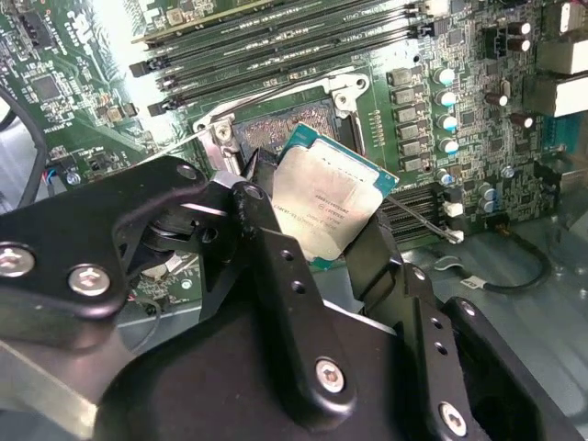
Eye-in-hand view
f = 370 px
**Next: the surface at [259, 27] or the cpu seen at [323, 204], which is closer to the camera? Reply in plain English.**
Pretty sure it's the cpu seen at [323, 204].

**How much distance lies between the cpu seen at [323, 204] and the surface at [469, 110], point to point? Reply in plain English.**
Straight line: 0.127 m.

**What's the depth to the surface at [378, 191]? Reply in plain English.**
0.143 m from the camera.

